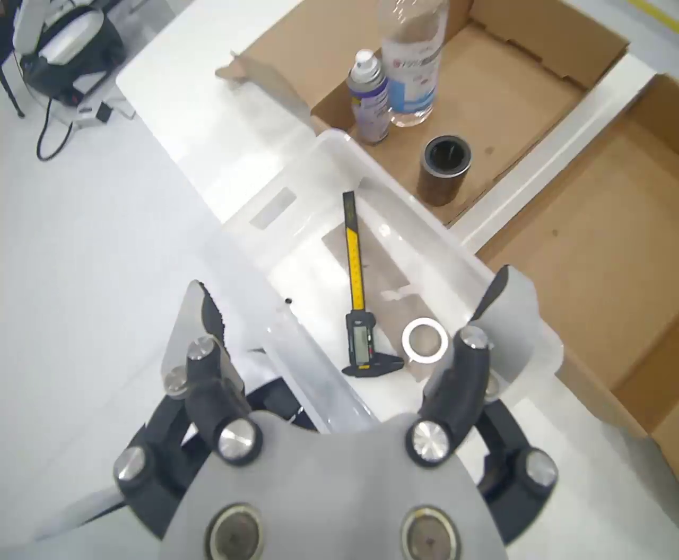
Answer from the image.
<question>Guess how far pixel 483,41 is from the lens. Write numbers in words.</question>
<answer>fourteen inches</answer>
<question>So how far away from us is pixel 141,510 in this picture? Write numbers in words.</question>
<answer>two inches</answer>
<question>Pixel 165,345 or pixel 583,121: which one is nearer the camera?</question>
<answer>pixel 583,121</answer>
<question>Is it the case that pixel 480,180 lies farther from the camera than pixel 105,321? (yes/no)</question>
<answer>no</answer>
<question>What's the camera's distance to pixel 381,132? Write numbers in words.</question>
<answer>thirteen inches</answer>
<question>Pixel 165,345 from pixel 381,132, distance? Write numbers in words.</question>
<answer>fifty-three inches</answer>
